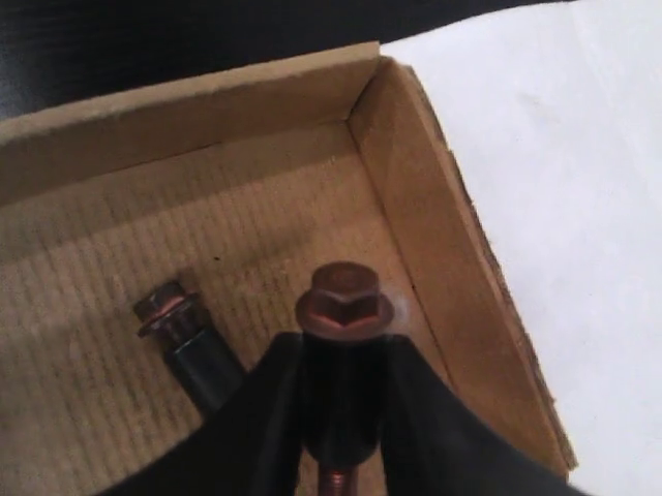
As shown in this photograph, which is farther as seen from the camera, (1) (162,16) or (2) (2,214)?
(1) (162,16)

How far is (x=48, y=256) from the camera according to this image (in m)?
0.151

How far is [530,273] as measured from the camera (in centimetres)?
20.9

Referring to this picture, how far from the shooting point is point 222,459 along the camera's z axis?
6.8 cm

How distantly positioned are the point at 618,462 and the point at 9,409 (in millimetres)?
219

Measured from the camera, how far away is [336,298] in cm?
9.6

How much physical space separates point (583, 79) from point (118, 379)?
0.227 m

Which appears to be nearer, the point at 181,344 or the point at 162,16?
the point at 181,344

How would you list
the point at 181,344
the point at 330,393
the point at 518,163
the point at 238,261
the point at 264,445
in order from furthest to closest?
1. the point at 518,163
2. the point at 238,261
3. the point at 181,344
4. the point at 330,393
5. the point at 264,445

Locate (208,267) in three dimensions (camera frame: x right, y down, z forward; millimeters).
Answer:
(-40, 13, 166)

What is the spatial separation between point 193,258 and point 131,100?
5.8cm

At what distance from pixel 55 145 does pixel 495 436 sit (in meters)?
0.119

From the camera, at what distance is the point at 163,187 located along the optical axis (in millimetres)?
165

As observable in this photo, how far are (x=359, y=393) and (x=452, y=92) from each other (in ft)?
0.481

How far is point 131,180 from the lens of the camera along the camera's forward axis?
0.531 feet

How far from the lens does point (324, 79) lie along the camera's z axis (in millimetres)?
152

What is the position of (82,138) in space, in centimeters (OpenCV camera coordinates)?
(-6.4, -2.2, 13.1)

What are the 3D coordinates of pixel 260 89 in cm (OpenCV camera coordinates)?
(-2.0, -3.8, 14.2)

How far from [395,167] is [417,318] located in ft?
0.184

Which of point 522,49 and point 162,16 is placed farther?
point 522,49

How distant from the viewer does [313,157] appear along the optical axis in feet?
0.604

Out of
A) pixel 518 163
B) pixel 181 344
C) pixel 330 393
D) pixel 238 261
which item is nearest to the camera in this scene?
pixel 330 393

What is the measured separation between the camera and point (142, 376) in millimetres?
154
